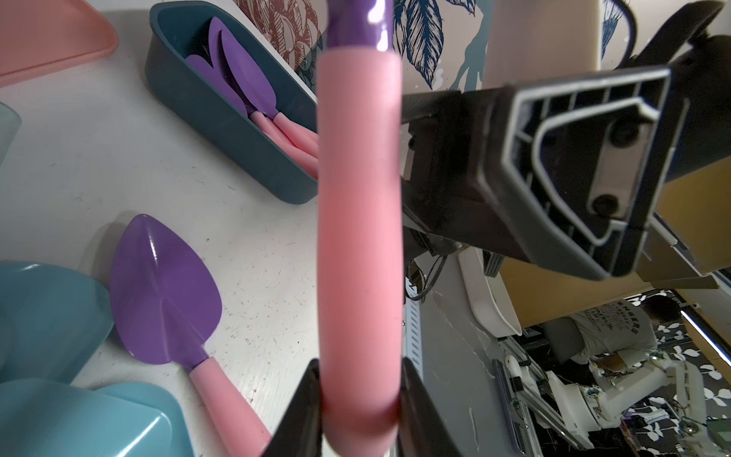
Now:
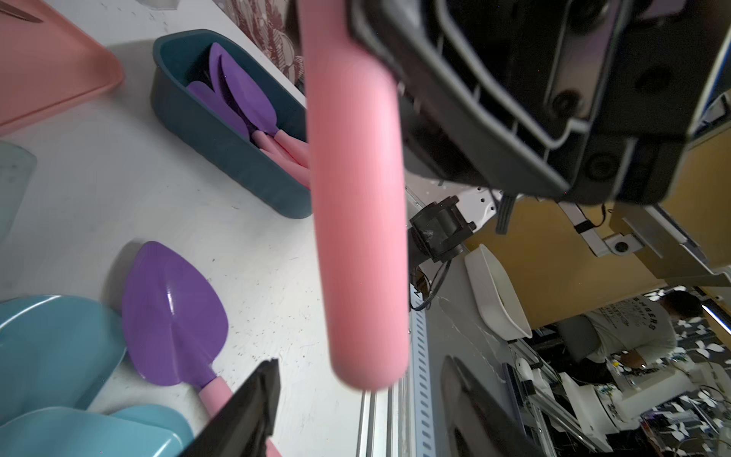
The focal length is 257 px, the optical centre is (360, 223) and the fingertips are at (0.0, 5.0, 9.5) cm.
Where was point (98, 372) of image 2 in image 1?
[83, 346]
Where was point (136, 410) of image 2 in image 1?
[123, 387]
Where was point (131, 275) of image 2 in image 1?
[121, 248]
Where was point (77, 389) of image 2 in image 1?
[61, 362]
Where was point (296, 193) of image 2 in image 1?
[295, 177]
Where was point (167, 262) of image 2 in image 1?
[160, 238]
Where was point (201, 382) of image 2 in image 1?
[192, 363]
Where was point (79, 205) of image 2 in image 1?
[65, 172]
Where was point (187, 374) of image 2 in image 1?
[177, 353]
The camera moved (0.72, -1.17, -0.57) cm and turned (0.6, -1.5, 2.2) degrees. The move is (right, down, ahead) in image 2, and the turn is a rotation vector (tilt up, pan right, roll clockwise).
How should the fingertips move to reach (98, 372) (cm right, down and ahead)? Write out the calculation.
Match in image 1: (83, 346)
Lens distortion: small, but non-square pixels can throw off triangulation
Estimated depth ≈ 15.9 cm
Right of the camera ≈ -16.3 cm
Down from the camera ≈ 8.7 cm
From the fingertips = (right, down, depth) − fingertips = (-16.3, 8.7, 15.9) − (0.0, 5.0, 9.5) = (-16.3, 3.7, 6.4) cm
Between the fingers? no
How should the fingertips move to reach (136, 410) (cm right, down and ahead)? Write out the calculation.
Match in image 1: (123, 387)
Lens distortion: small, but non-square pixels can throw off triangulation
Estimated depth ≈ 16.0 cm
Right of the camera ≈ -14.0 cm
Down from the camera ≈ 11.0 cm
From the fingertips = (right, down, depth) − fingertips = (-14.0, 11.0, 16.0) − (0.0, 5.0, 9.5) = (-14.0, 6.0, 6.5) cm
Between the fingers? no
